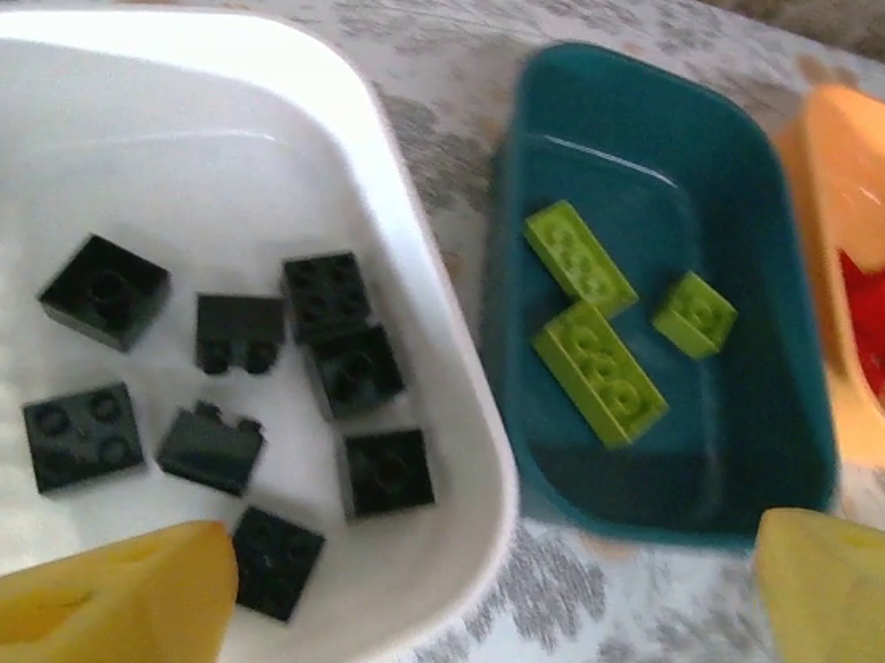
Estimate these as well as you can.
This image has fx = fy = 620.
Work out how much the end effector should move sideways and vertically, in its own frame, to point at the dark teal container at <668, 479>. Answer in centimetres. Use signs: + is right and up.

9.1, -13.6

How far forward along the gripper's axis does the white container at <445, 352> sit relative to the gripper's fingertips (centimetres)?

13.7

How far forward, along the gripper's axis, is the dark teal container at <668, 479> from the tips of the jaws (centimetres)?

17.6

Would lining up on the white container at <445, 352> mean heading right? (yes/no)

no

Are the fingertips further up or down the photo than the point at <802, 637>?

up

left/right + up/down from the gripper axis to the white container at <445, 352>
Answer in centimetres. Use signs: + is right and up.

-1.6, -4.2

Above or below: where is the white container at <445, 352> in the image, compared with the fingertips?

above

